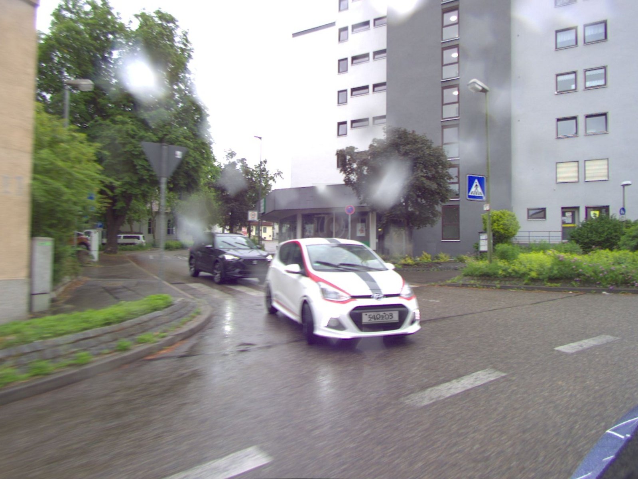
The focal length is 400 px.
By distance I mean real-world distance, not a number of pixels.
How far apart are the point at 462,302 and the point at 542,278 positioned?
13.1 feet

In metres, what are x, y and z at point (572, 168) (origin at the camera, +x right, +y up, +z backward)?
(15.76, 4.26, -25.32)

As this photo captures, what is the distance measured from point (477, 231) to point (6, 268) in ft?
85.1

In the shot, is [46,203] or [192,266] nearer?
[46,203]

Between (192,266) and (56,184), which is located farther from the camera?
(192,266)

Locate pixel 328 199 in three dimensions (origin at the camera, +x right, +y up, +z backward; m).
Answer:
(0.61, 2.48, -25.78)

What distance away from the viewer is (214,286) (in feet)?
39.3

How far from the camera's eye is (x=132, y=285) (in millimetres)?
11513

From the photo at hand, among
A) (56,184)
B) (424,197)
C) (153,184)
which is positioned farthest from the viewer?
(153,184)

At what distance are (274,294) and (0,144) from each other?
5503mm

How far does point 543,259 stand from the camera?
12230 millimetres

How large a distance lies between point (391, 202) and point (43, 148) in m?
14.9

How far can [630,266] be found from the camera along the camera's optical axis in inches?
446

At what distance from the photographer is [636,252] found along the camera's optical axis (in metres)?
14.0

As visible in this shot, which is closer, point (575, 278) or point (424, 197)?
point (575, 278)

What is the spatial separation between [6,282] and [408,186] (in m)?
14.9

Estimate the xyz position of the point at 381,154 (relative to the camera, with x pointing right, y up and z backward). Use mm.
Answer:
(2962, 3932, -19091)

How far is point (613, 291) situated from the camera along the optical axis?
10.7 metres

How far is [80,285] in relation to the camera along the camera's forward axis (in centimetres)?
1120

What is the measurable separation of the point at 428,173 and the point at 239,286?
1123cm

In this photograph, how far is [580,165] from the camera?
2517cm

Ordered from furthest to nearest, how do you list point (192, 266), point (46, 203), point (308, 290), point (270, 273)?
1. point (192, 266)
2. point (46, 203)
3. point (270, 273)
4. point (308, 290)

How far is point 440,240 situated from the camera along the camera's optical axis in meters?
28.1
